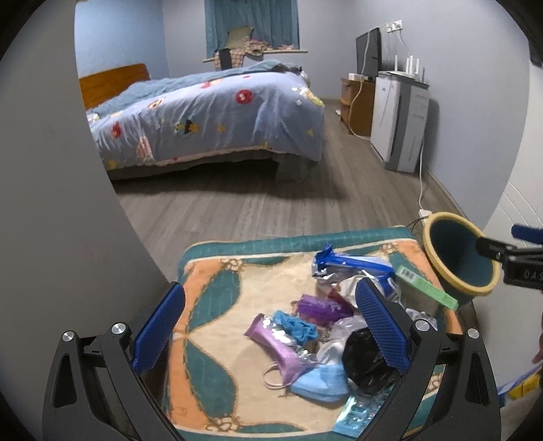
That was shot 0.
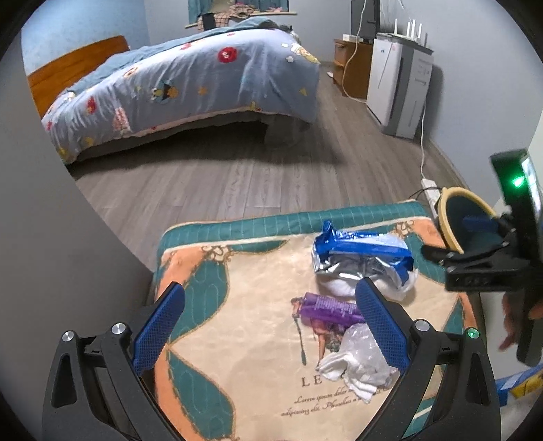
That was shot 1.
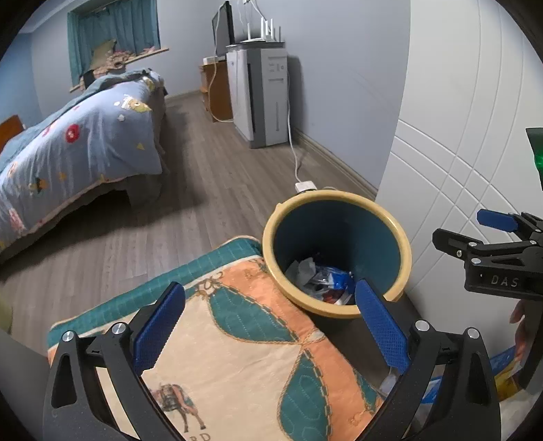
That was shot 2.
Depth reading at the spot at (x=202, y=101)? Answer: 2.192 m
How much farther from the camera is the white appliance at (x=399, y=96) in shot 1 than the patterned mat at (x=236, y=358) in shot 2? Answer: 0.604 m
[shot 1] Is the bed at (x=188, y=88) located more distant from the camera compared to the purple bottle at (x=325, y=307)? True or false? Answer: True
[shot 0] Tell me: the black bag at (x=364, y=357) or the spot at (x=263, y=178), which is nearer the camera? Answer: The black bag at (x=364, y=357)
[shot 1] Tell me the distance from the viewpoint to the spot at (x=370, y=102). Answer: 1.143 m
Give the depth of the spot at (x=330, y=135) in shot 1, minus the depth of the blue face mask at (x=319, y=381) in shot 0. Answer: 0.782 m
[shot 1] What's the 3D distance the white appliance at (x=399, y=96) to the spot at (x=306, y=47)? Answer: 2.365 m
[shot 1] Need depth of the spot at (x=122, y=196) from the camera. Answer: 0.791 m
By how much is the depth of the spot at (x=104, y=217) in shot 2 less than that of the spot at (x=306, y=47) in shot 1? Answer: 1.512 m
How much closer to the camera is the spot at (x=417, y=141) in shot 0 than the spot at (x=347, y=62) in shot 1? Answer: 0.219 m
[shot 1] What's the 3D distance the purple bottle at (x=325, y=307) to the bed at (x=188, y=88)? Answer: 0.901 m
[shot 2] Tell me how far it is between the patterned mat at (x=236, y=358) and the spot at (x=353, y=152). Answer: 0.806 m
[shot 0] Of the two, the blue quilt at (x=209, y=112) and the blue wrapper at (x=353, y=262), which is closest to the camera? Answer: The blue wrapper
